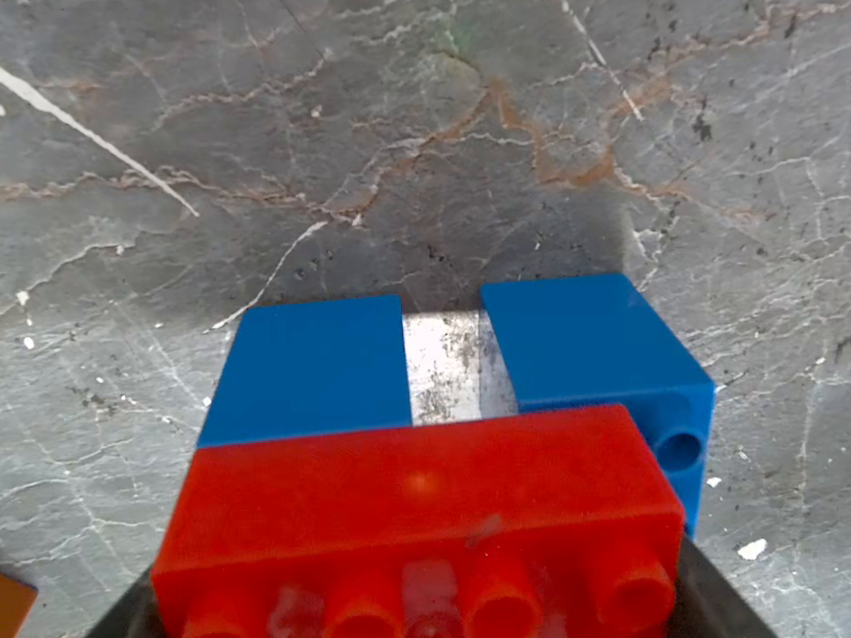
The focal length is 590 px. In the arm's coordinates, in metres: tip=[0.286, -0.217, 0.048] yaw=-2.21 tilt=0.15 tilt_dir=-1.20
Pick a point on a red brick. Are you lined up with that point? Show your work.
Red brick: pixel (410, 490)
Where the gripper would land: (431, 567)
Offset right in the image ≈ -0.004 m
Offset up in the image ≈ 0.024 m
Image right, in the arm's axes = (cos(yaw), sin(yaw)) = (cos(-2.21), sin(-2.21)) = (-0.597, -0.803)
Image up, in the arm's axes = (-sin(yaw), cos(yaw)) = (0.803, -0.597)
Move = offset right × image right + offset up × image up = -0.004 × (-0.597, -0.803) + 0.024 × (0.803, -0.597) = (0.022, -0.011) m
Goal = tip + move = (0.286, -0.217) + (0.022, -0.011) = (0.308, -0.228) m
Length of the move = √(0.022² + (-0.011)²) = 0.025 m
Lined up (within 0.02 m)? 0.025 ≥ 0.02, so no
